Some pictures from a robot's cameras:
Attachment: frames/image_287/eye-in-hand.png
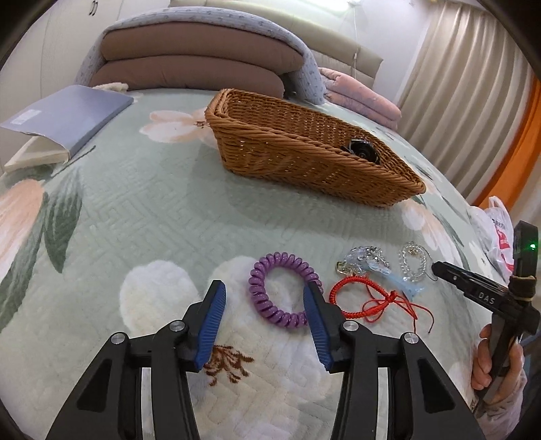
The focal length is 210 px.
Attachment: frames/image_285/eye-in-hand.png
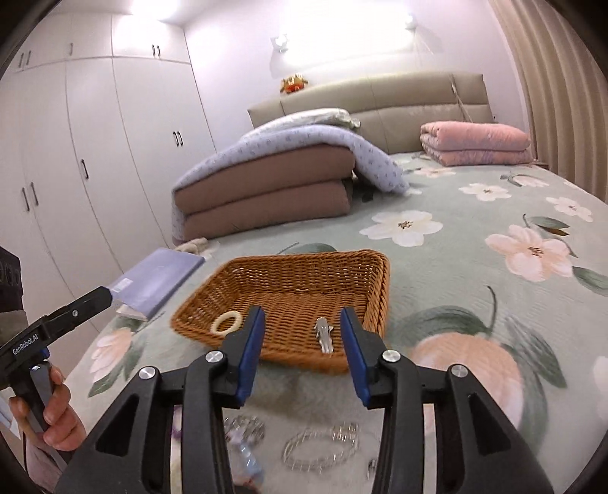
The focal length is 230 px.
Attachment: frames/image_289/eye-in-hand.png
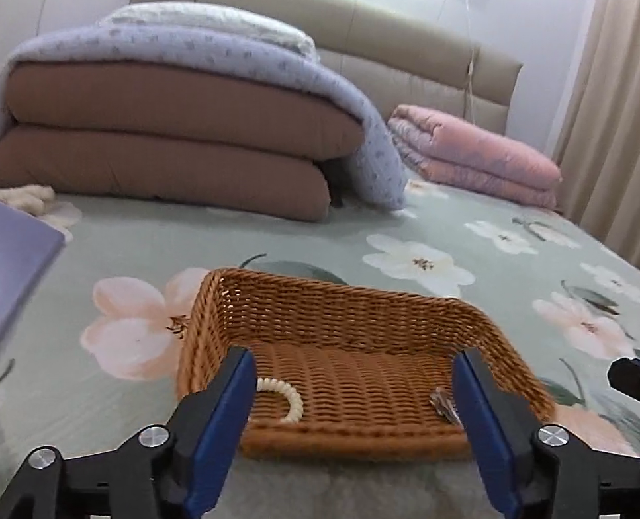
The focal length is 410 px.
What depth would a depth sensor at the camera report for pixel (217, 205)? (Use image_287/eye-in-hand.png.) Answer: 17.6 cm
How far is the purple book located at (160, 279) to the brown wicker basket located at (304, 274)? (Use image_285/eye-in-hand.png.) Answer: 40.6 cm
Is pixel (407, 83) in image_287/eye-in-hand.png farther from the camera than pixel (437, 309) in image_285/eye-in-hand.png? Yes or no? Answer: yes
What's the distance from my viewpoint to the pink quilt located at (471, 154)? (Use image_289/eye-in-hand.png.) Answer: 129.0 cm
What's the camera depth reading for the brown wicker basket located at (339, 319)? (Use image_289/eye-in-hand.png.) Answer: 39.6 cm
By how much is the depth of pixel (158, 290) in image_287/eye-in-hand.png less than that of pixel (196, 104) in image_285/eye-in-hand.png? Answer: 156.6 cm
